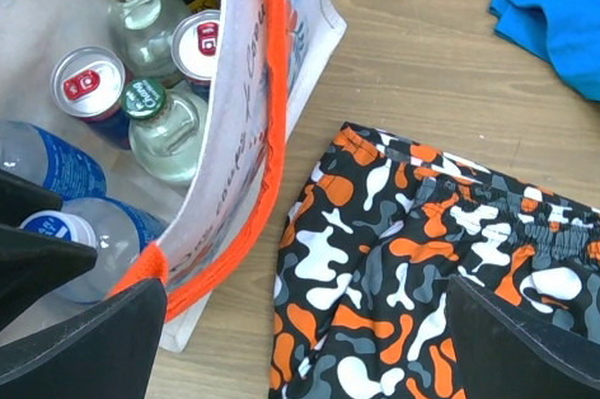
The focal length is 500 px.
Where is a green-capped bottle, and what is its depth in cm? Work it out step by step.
Pixel: (148, 13)
Edges: (109, 29), (187, 8)
Apparent span = √((187 − 109)² + (29 − 8)²) = 81 px
True span ≈ 5.8 cm
Depth = focal length × true span ÷ apparent span = 500 × 5.8 ÷ 81 = 35.8 cm
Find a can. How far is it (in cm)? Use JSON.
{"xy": [88, 79], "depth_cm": 33.5}
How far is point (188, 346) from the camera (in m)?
0.43
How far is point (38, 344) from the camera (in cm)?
9.5
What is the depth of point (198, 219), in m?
0.24
